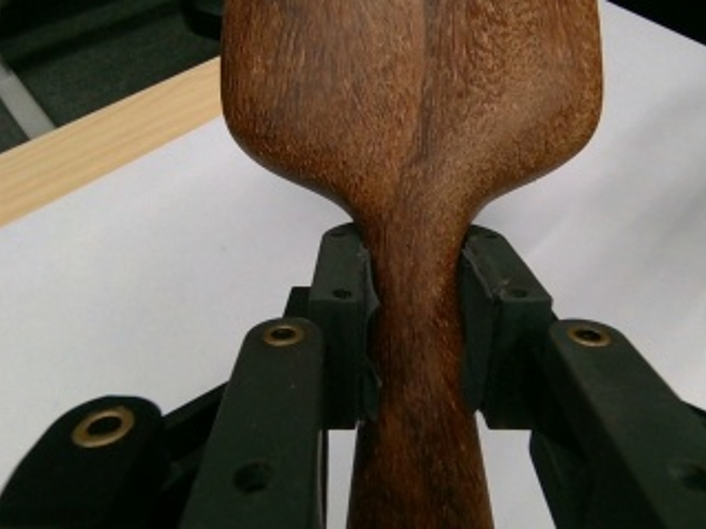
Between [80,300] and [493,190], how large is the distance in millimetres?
278

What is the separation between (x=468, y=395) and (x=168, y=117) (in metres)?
0.41

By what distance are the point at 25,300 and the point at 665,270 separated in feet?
1.30

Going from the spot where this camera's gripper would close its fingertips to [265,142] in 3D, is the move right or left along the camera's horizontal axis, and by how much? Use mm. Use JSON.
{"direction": "left", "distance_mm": 32}

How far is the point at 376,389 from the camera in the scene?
0.276 ft

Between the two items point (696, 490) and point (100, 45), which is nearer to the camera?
point (696, 490)

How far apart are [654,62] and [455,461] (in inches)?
19.31

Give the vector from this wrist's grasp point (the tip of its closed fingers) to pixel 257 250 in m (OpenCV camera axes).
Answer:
(-0.077, -0.011, 0.199)

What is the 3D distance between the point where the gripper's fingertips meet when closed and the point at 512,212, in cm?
24.0

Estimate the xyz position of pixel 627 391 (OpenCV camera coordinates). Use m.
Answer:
(0.035, 0.016, 0.059)

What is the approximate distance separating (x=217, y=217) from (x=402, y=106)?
0.26m

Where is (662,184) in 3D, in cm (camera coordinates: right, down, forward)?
(23.1, -6.0, 34.2)

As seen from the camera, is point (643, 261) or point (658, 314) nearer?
point (658, 314)

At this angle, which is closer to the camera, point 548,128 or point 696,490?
point 696,490

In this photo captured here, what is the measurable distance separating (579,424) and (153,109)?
0.44 m

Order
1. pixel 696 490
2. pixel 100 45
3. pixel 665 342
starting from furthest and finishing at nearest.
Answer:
pixel 100 45, pixel 665 342, pixel 696 490

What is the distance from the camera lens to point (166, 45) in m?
1.54

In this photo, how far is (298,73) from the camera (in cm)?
8.6

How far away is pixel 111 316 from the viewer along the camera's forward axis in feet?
0.93

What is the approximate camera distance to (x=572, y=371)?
2.48 inches

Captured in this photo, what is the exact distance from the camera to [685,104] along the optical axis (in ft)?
1.29

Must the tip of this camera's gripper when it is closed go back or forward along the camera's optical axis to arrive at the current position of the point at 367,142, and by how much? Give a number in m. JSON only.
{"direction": "back", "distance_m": 0.027}

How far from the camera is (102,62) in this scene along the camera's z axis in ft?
4.87

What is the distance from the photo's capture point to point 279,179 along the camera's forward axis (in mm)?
345

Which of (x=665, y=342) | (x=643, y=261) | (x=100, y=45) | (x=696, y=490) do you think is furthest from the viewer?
(x=100, y=45)

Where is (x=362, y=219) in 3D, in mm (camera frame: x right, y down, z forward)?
(2, -8, 86)

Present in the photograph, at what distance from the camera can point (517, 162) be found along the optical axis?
0.09 meters
